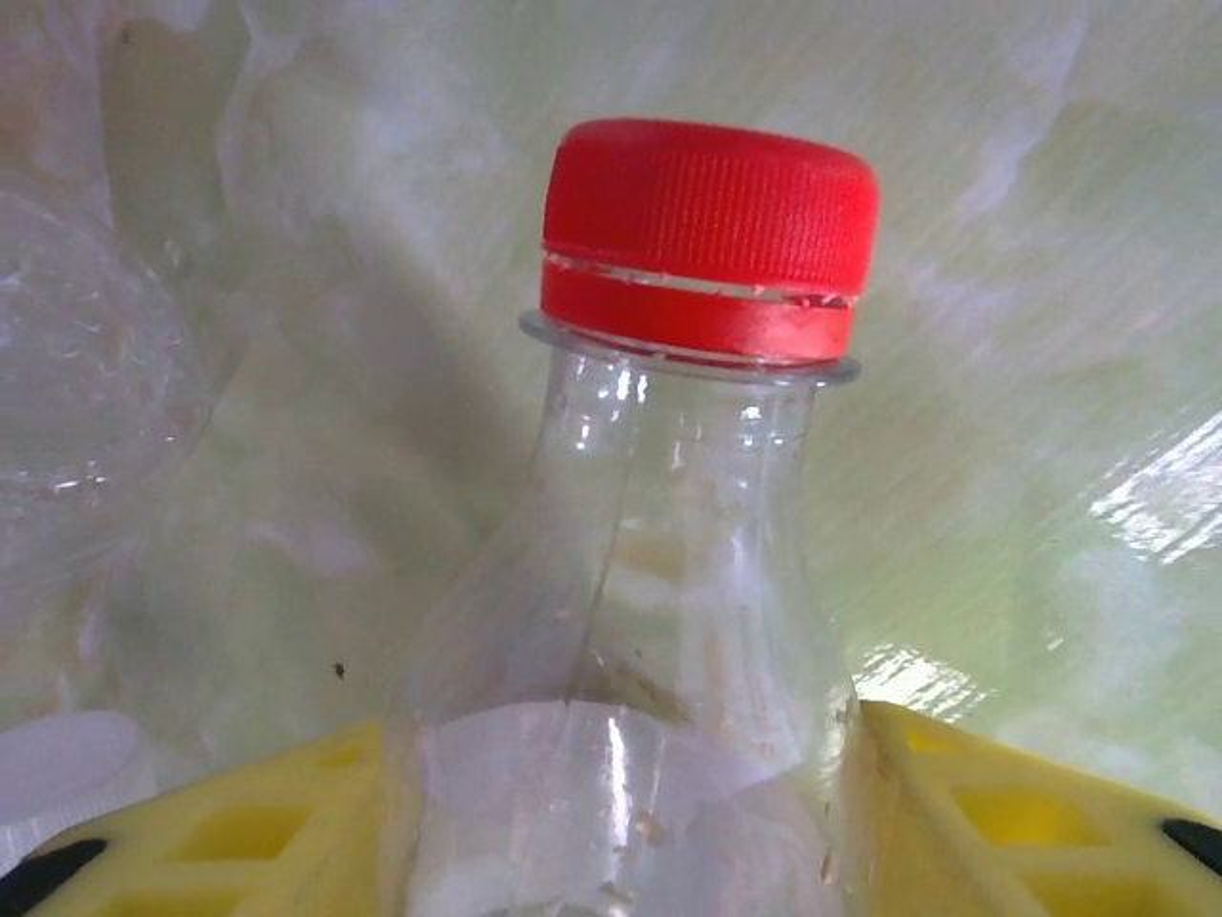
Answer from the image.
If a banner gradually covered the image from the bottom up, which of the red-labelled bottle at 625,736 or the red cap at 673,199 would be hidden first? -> the red-labelled bottle
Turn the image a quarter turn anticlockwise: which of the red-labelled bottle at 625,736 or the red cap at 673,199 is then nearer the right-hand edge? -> the red-labelled bottle
